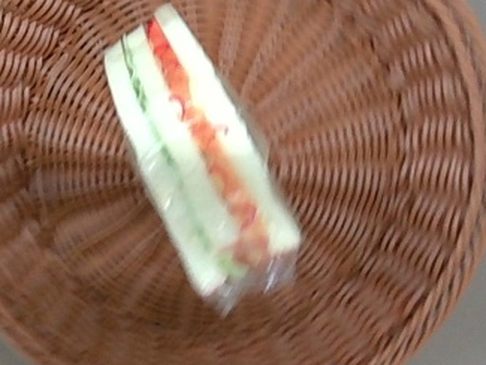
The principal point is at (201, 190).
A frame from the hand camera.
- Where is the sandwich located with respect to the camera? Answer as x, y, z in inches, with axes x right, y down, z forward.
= (-0.1, -0.2, 9.6)
